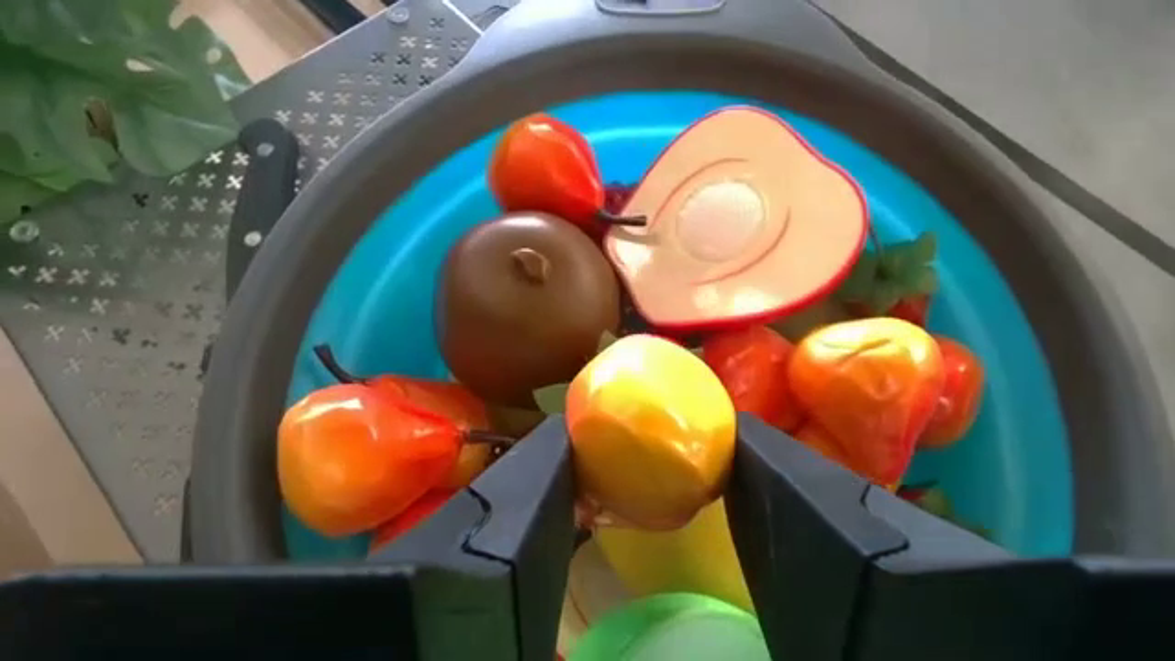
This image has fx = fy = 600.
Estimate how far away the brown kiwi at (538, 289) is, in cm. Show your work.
Actual size ≈ 4.7 cm
Endpoints: (454, 377), (589, 237)
Size in pixels = √((589 - 454)² + (377 - 237)²) = 194 px
Distance = focal length · actual size / size in pixels = 600 · 4.7 / 194 = 14.5 cm
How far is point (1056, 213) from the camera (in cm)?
14.3
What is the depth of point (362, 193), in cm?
14.7
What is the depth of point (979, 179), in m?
0.147
